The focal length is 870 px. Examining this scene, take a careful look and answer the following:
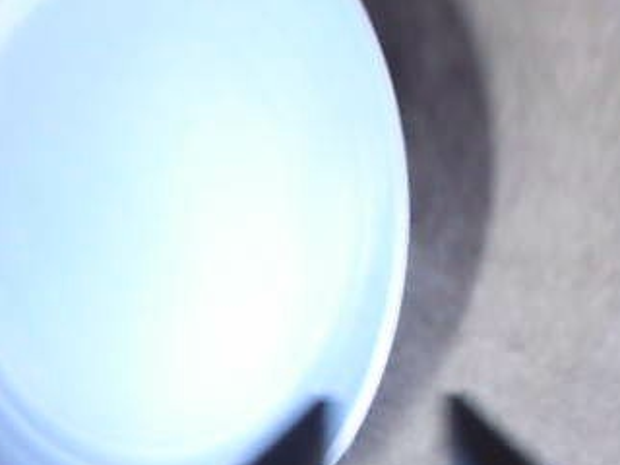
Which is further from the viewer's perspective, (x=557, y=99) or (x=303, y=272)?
(x=303, y=272)

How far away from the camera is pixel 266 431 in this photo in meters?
0.234

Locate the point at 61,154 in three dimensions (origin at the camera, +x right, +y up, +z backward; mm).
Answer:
(-73, 23, -267)

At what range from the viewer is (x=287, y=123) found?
0.745 ft

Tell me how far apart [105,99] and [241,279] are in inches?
2.68

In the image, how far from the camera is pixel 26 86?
27.1cm

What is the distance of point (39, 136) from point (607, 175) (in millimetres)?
168

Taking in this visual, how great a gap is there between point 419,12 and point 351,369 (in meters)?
0.088

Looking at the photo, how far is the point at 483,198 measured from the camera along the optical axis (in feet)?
0.666

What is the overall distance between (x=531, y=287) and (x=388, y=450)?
56mm

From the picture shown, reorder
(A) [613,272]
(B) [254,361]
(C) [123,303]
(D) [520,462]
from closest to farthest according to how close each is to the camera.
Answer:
(D) [520,462]
(A) [613,272]
(B) [254,361]
(C) [123,303]

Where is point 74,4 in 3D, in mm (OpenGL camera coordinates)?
(-68, 66, -260)

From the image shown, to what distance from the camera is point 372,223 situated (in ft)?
0.702

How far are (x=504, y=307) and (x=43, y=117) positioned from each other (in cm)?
15.1

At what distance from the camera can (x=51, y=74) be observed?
10.50 inches

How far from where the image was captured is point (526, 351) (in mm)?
199

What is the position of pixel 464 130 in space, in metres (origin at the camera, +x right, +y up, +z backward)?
(0.036, 0.024, -0.205)

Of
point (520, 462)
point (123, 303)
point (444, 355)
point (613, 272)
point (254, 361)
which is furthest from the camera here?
point (123, 303)

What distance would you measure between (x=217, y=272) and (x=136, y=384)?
0.143 ft

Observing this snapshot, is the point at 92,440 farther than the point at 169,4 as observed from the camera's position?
Yes

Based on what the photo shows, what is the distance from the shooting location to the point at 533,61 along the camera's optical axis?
0.641 ft

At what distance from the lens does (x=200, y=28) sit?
24.0cm

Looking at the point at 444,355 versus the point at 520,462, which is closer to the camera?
the point at 520,462
